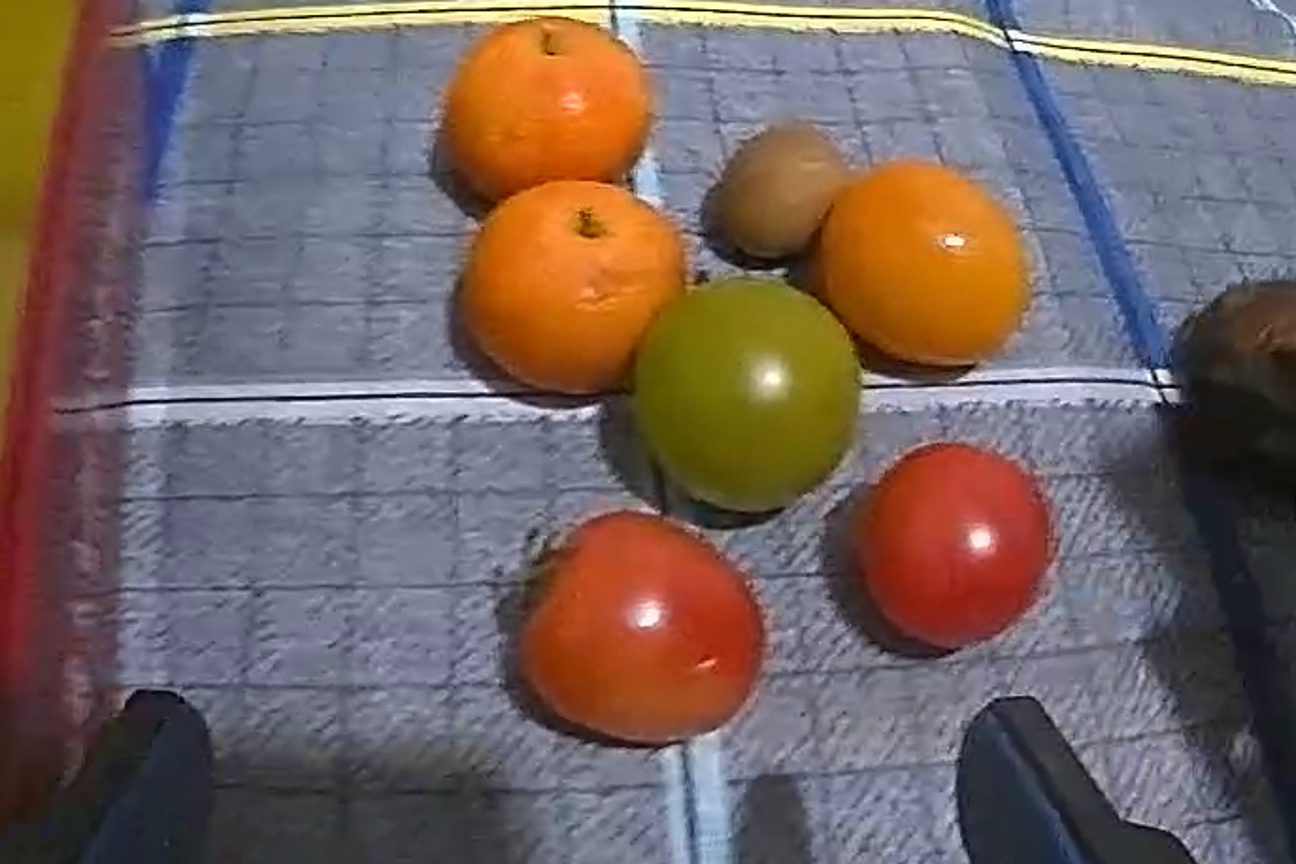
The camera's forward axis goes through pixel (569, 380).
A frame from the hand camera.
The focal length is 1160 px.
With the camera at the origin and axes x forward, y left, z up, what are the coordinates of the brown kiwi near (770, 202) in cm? (21.1, -3.6, 3.6)
